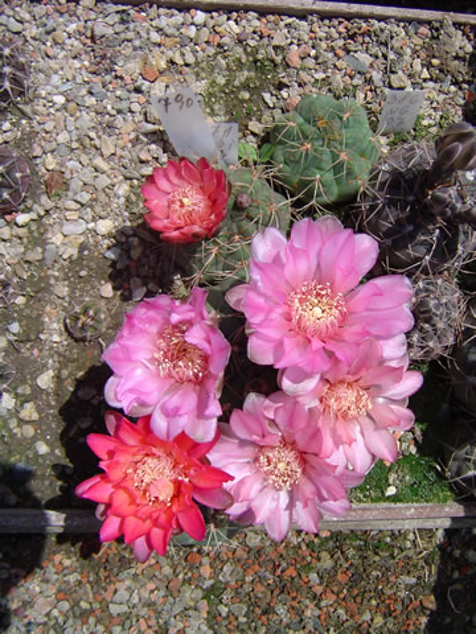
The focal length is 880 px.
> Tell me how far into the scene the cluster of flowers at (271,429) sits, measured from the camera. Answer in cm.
32.4 cm
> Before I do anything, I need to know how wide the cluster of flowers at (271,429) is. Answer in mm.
144 mm
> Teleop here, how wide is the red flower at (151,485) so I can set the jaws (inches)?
2.3 in
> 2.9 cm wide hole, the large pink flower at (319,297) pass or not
Nope
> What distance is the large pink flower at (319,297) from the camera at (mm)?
323 mm
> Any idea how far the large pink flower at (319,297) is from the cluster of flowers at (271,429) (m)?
0.052 m
